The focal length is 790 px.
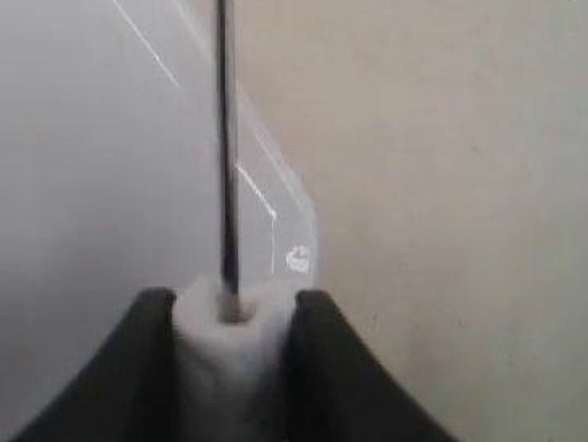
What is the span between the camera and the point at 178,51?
0.778 ft

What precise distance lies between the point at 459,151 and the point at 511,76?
0.09 m

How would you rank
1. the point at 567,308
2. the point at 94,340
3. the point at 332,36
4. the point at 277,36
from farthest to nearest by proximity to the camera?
the point at 567,308, the point at 332,36, the point at 277,36, the point at 94,340

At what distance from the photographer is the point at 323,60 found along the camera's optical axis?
0.31m

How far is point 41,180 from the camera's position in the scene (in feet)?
0.65

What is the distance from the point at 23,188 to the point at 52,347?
0.04 m

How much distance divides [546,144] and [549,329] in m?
0.12

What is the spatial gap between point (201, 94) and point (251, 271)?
65 millimetres

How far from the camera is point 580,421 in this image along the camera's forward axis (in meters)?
0.63

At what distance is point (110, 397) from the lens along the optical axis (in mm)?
86

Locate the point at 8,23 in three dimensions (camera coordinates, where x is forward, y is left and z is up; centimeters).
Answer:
(18.6, 6.9, 4.8)

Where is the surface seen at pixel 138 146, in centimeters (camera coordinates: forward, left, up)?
(22.6, 4.5, 2.1)

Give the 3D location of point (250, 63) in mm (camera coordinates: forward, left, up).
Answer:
(270, 15, 54)

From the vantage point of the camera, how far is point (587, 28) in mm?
609

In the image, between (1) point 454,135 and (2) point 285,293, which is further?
(1) point 454,135

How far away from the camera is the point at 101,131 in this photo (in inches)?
8.43

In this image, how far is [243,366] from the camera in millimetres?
106

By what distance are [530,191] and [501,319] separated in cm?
8.6

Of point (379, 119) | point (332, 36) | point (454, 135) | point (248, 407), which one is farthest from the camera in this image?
point (454, 135)

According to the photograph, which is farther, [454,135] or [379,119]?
[454,135]

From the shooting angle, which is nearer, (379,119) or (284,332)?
(284,332)

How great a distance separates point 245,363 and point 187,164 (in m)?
0.14

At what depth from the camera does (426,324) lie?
40.2cm
